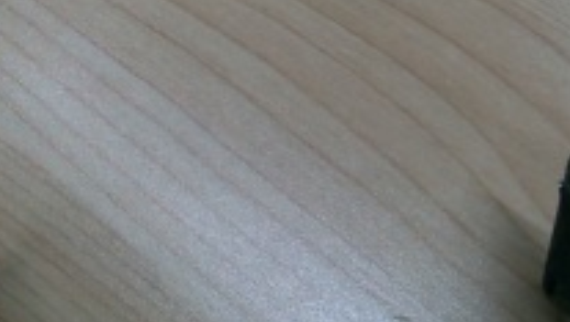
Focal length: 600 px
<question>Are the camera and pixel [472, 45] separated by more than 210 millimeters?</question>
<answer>No</answer>
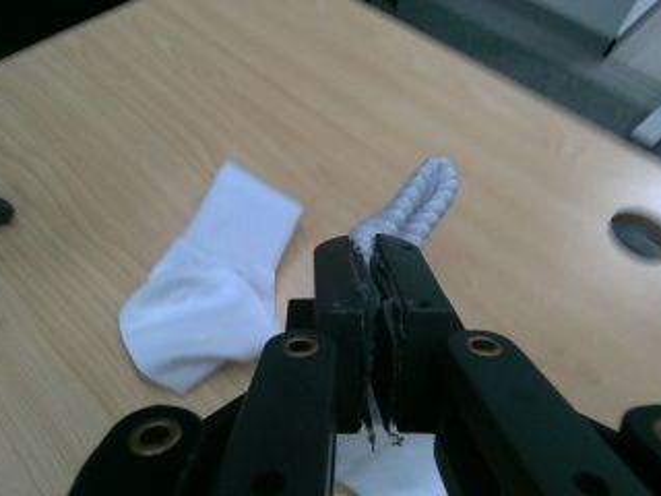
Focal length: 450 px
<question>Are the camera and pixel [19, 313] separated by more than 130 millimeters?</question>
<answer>Yes</answer>
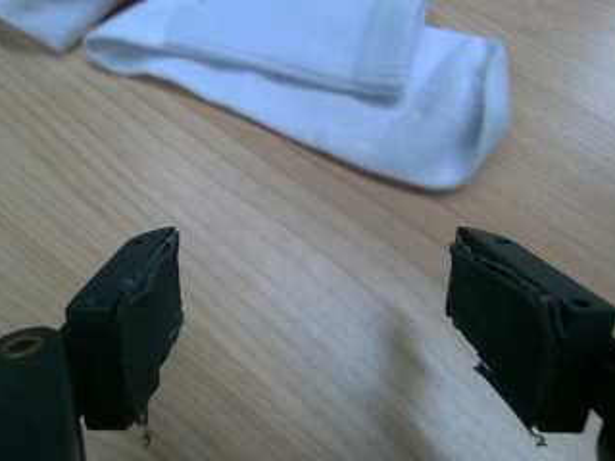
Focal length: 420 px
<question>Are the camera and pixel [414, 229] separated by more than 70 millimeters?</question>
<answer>Yes</answer>
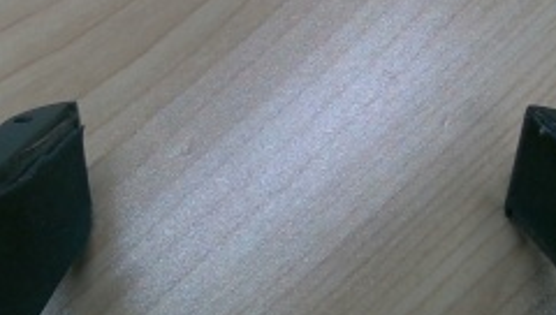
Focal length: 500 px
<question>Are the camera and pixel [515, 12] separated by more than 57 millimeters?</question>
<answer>Yes</answer>
